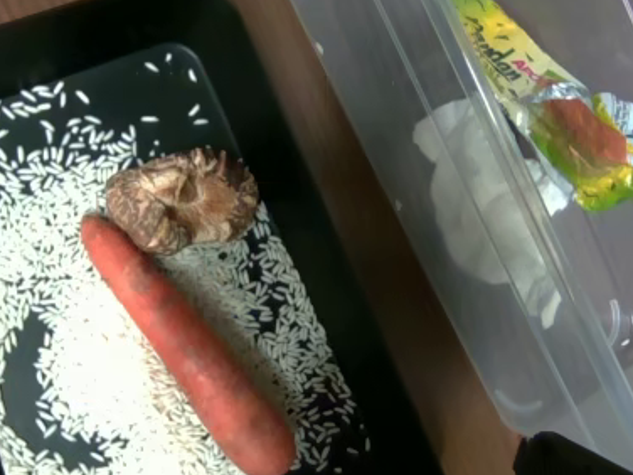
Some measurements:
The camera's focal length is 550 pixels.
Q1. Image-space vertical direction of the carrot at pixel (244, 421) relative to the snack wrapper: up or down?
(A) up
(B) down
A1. (B) down

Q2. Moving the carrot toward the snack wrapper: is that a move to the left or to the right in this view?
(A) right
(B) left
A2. (A) right

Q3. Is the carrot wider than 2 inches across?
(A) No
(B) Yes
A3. (A) No

